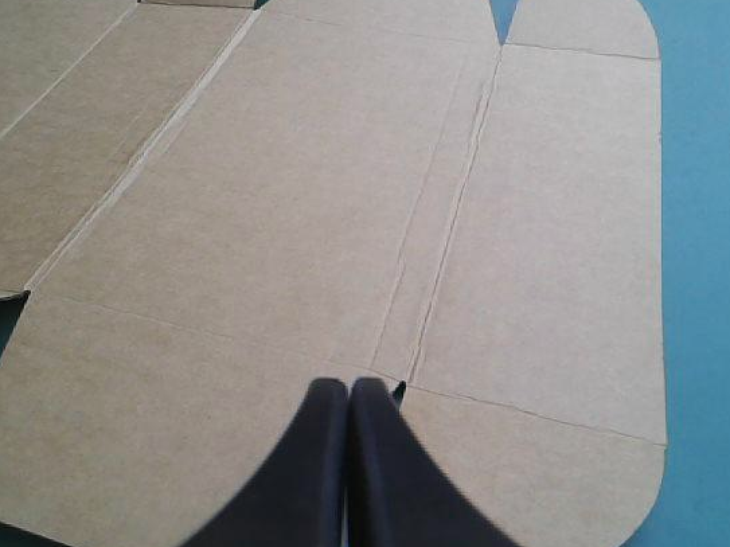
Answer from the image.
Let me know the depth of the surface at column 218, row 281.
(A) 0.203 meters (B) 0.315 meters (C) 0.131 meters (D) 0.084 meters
B
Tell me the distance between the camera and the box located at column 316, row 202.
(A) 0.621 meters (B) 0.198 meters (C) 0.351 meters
C
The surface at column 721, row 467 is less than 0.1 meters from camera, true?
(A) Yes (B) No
B
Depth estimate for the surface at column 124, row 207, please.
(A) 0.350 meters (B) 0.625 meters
A
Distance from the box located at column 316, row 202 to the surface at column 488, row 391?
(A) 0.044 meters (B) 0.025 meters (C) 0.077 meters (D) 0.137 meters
D
